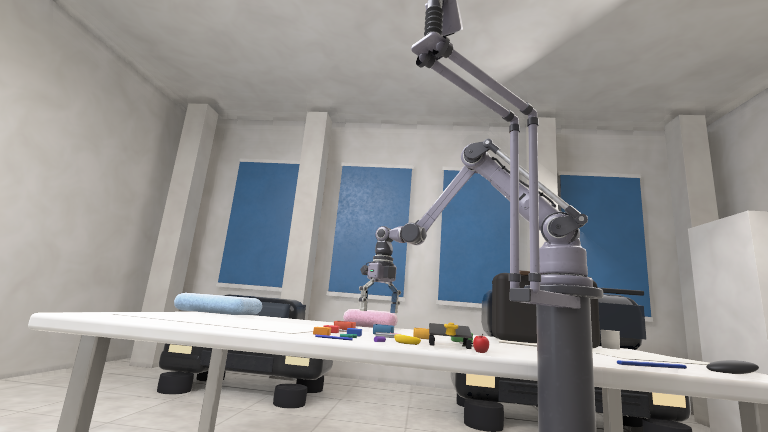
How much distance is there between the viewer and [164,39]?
370.1cm

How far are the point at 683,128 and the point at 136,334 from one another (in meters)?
5.08

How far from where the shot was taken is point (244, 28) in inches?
136.07

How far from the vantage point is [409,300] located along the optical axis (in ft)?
14.56

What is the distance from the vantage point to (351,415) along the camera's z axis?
2.87m

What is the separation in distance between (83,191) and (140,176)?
760mm

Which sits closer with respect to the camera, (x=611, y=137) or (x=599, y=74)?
(x=599, y=74)

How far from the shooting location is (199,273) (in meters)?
4.77

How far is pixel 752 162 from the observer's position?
379.3cm

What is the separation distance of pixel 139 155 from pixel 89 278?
1464 mm

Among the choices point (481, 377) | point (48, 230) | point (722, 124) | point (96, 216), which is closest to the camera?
point (481, 377)

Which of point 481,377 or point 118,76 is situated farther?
point 118,76

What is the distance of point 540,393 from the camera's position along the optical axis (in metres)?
0.84

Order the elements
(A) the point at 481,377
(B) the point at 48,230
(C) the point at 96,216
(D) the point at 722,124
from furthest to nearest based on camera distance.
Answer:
1. (D) the point at 722,124
2. (C) the point at 96,216
3. (B) the point at 48,230
4. (A) the point at 481,377

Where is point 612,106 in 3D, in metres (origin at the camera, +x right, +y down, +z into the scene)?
(2.555, -1.224, 4.201)

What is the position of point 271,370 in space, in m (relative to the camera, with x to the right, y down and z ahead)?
(-0.931, 1.278, 3.108)

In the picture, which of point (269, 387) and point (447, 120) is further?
point (447, 120)

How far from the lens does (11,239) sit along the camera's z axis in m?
3.08

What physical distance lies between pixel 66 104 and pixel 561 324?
4.44 meters

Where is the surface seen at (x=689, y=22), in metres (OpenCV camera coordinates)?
(2.419, -1.532, 2.976)

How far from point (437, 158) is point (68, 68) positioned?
3907mm

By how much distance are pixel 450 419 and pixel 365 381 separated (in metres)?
1.44

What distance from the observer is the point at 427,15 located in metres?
0.71
